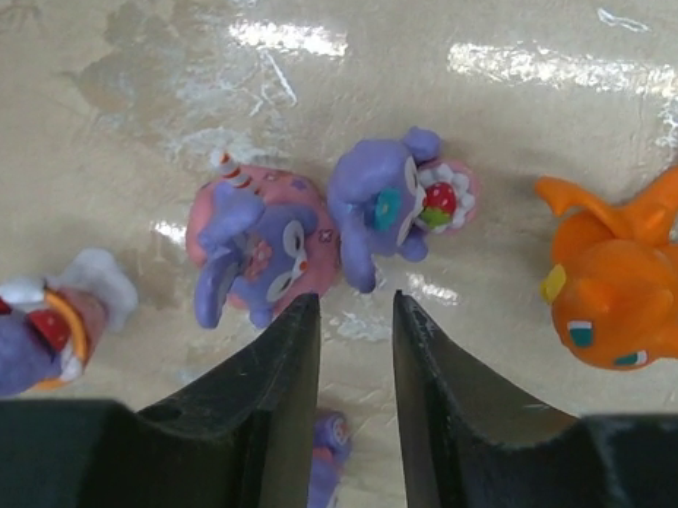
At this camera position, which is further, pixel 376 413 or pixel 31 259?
pixel 31 259

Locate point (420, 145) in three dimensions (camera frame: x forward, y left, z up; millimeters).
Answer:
(191, -27, 37)

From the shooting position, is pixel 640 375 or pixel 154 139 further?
pixel 154 139

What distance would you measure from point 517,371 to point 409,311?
0.393 ft

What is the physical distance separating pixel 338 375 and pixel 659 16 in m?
0.181

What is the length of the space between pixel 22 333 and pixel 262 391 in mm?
161

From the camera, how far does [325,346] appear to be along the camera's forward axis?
0.806ft

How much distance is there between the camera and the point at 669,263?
16.1cm

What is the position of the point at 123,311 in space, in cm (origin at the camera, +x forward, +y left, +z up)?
(26.8, 9.9, -2.6)

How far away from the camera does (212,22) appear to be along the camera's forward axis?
22.7 cm

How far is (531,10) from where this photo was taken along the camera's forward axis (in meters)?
0.196

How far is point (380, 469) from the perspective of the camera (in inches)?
9.94

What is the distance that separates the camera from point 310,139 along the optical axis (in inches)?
8.94

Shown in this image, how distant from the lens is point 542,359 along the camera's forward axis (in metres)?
0.223

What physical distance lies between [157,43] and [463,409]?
0.212 metres

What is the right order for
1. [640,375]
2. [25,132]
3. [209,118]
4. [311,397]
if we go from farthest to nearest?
[25,132]
[209,118]
[640,375]
[311,397]

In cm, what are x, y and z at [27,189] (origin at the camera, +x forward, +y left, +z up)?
(26.7, 14.4, 3.0)

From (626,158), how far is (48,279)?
0.224m

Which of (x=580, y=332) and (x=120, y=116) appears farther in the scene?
(x=120, y=116)

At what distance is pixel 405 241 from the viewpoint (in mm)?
192

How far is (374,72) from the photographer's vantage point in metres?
0.215

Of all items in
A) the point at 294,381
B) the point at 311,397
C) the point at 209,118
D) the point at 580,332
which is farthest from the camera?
the point at 209,118

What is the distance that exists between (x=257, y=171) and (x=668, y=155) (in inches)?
5.92
